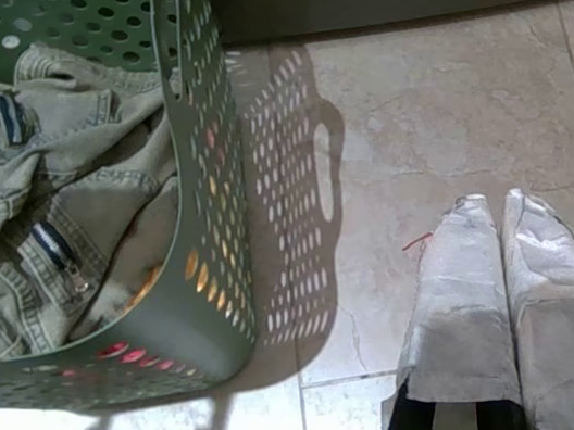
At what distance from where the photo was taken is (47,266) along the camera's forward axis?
23.82 inches

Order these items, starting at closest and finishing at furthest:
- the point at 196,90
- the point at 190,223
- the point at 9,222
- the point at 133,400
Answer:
the point at 190,223 → the point at 196,90 → the point at 9,222 → the point at 133,400

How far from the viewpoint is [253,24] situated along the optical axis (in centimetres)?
76.5

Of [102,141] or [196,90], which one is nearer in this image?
[196,90]

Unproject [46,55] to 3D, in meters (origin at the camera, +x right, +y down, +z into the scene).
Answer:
(-0.217, -0.147, 0.717)

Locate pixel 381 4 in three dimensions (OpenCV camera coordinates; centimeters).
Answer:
(10.0, -22.2, 74.2)

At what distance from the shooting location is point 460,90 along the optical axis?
74.5 cm

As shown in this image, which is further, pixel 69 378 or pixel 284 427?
pixel 284 427

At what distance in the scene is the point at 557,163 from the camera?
2.265 ft

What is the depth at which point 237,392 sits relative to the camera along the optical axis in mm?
664

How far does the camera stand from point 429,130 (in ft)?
2.40

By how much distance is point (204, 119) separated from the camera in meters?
0.52

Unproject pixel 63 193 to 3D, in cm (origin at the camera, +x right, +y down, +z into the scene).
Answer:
(-17.9, -1.7, 63.3)

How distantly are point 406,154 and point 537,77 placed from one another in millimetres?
171

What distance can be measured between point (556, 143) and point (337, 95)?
24.1 cm

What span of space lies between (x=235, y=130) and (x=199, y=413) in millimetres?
261

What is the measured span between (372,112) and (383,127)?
2.2cm

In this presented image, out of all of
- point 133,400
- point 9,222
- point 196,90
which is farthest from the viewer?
point 133,400

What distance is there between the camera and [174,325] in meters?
0.44

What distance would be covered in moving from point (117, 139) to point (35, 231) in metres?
0.11

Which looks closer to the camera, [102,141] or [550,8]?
[102,141]

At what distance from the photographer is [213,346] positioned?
0.53 m

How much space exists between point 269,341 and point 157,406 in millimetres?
115
